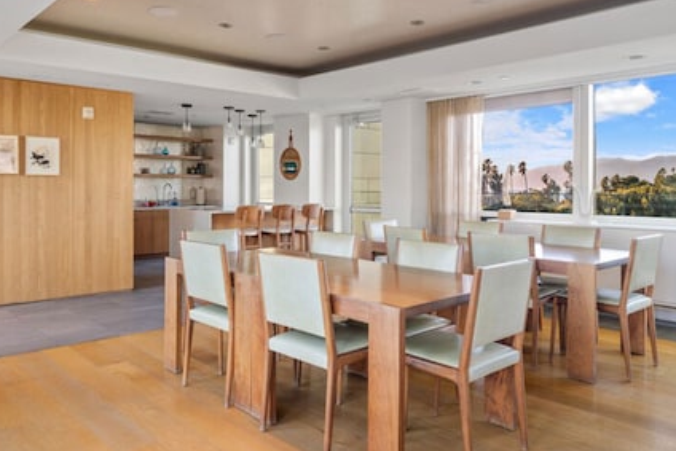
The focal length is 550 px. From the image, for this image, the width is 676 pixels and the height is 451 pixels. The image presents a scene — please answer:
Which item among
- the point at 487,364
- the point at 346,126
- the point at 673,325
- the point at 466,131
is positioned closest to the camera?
the point at 487,364

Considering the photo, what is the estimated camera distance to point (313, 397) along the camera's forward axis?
11.0ft

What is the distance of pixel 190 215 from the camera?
8.79 metres

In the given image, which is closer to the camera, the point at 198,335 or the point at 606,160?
the point at 198,335

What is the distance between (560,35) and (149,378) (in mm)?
3990

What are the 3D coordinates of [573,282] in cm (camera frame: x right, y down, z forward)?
(159, 38, 381)

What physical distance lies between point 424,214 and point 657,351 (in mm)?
3184

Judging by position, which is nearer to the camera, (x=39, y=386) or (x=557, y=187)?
(x=39, y=386)

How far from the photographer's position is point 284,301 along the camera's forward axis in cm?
275

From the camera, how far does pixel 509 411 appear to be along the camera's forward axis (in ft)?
9.61

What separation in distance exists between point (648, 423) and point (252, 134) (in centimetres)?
755

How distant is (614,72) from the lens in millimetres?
5326

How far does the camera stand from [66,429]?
288 cm

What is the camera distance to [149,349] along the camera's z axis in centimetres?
423

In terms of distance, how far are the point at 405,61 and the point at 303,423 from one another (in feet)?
12.8

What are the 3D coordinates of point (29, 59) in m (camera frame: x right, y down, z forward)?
(-2.71, -1.46, 4.65)

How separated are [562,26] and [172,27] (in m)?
3.41

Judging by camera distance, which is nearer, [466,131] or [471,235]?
[471,235]

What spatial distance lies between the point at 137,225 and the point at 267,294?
6879 millimetres

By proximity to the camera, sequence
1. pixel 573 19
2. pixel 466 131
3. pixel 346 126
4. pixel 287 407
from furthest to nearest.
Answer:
pixel 346 126, pixel 466 131, pixel 573 19, pixel 287 407

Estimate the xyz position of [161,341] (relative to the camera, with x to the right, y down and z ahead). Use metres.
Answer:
(-1.41, 0.92, 4.43)

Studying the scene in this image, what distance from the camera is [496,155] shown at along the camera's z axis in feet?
21.6

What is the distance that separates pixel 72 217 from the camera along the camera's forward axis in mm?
5979
